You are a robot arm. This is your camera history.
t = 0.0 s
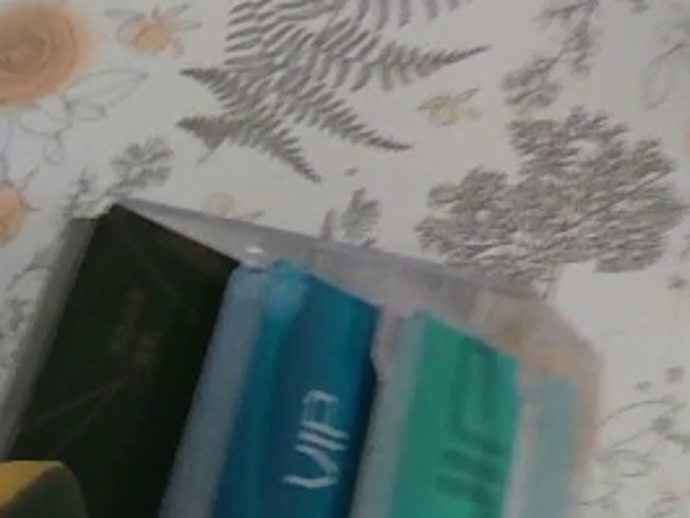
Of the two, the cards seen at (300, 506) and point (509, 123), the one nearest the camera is the cards seen at (300, 506).
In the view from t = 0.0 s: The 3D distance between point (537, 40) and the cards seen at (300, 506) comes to 16.7 cm.
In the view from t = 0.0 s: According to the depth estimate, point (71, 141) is 32.8 cm from the camera.
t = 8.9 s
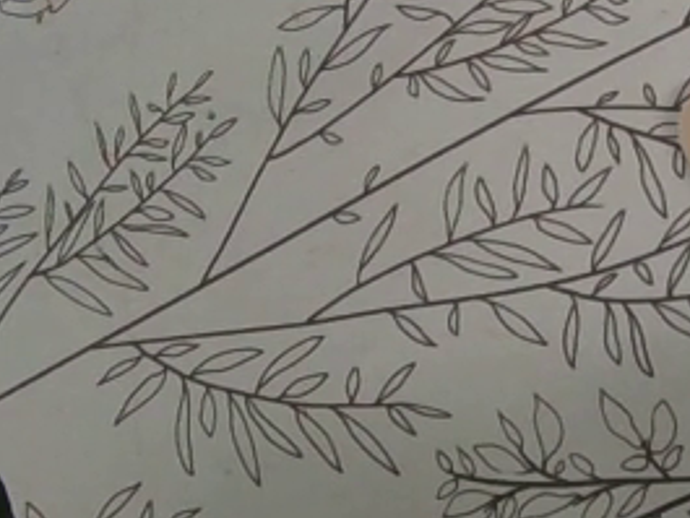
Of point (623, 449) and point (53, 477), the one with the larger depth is point (53, 477).
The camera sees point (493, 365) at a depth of 11.2 cm.
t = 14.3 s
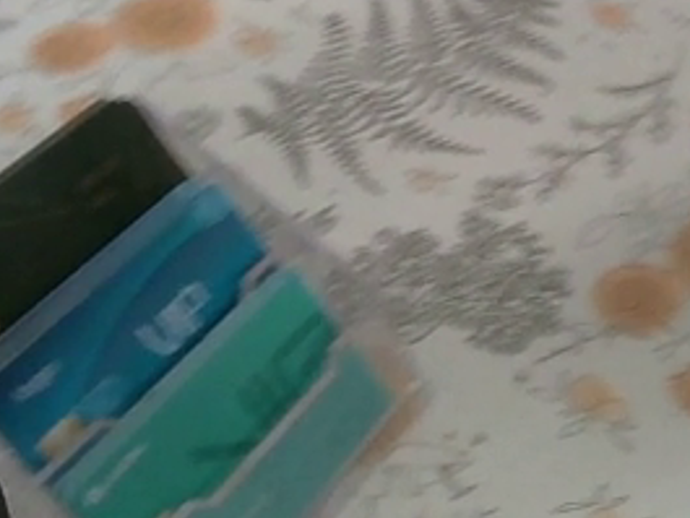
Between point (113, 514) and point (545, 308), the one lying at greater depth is point (545, 308).
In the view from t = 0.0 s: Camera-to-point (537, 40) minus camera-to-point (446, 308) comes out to 5.9 cm.
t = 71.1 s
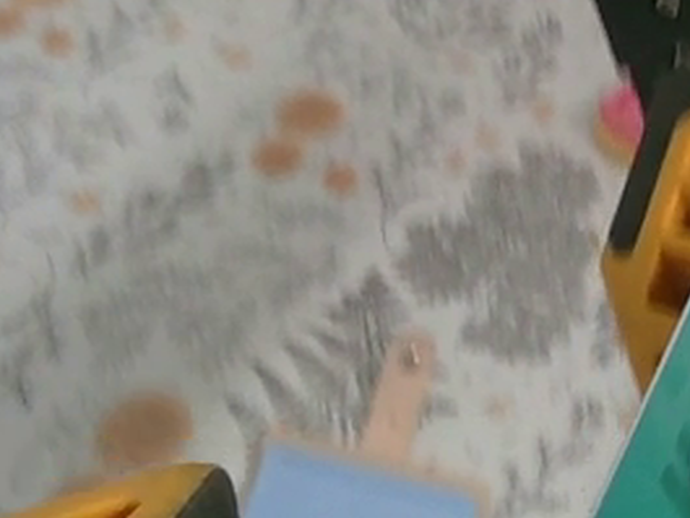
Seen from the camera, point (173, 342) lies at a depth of 51.0 cm.
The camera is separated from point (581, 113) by 62.4 cm.
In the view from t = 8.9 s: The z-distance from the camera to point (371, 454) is 11.6 cm.
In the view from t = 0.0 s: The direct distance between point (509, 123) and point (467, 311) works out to 6.3 cm.
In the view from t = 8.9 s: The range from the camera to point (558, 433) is 10.9 cm.
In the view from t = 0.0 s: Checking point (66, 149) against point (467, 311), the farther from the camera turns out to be point (66, 149).
